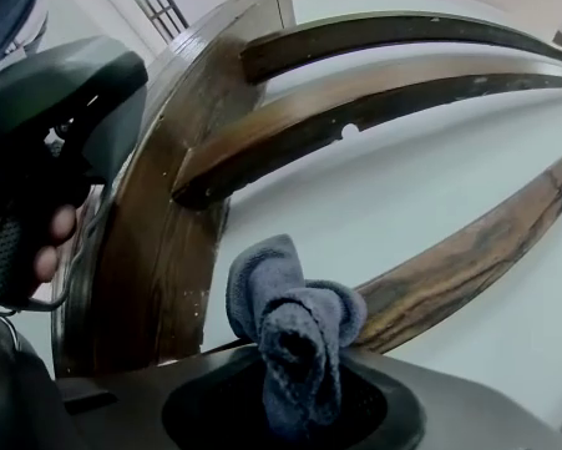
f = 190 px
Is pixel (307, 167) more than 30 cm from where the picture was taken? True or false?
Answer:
false
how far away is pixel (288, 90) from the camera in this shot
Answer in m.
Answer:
Estimated at 0.320 m.
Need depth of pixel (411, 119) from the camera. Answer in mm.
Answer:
It's 243 mm away.
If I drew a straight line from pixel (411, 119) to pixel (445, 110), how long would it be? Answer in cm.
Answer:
Just about 7.9 cm.
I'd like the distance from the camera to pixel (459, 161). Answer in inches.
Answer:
Maybe 7.8 in.
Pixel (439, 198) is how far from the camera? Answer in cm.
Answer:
It's roughly 18.7 cm from the lens.
